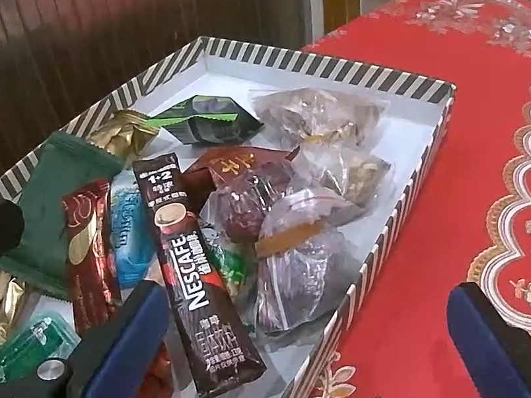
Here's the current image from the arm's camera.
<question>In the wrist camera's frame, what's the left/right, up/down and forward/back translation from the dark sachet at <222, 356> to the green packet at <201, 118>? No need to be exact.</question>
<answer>0.03 meters to the left, 0.10 meters up, 0.11 meters forward</answer>
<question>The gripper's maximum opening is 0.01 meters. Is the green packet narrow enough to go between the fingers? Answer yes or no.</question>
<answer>no</answer>
